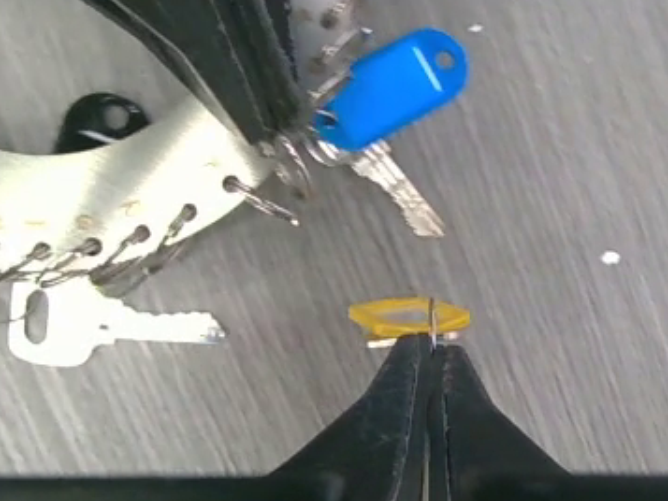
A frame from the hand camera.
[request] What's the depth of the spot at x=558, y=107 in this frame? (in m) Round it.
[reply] 0.22
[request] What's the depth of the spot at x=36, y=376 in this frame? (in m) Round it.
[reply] 0.20
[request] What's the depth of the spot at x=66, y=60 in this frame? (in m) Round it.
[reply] 0.20
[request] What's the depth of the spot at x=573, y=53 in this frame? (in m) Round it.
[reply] 0.22
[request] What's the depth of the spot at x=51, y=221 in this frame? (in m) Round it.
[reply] 0.19
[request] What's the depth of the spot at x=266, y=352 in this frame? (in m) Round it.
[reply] 0.21
